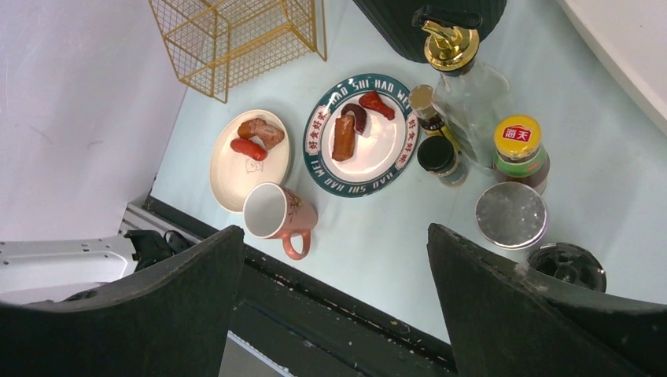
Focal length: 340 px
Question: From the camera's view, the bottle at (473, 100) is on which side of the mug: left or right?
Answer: right

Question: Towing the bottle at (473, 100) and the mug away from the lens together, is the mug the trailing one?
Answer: no

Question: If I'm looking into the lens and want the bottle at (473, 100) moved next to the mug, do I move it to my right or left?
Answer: right

